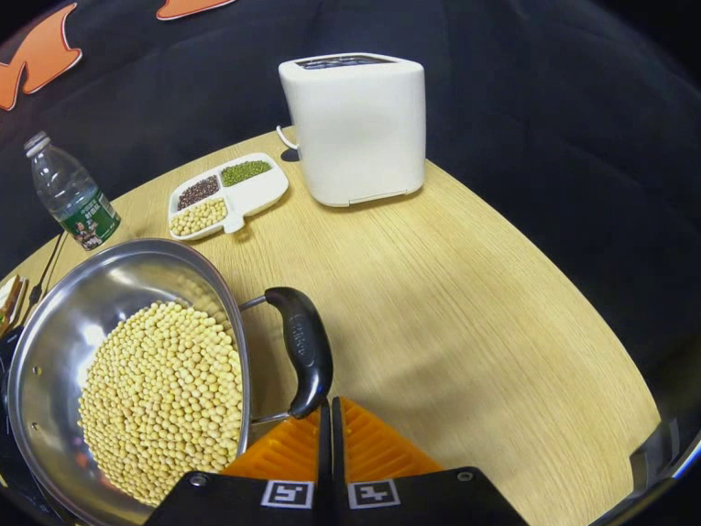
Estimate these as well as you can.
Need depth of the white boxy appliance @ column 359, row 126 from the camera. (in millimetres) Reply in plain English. The distance between the lens and the white boxy appliance @ column 359, row 126 is 215 millimetres.
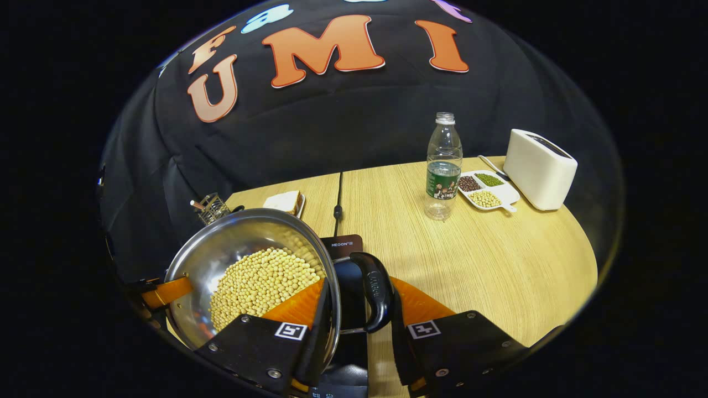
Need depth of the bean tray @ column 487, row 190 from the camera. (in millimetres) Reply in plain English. The distance between the lens and the bean tray @ column 487, row 190 is 336 millimetres.
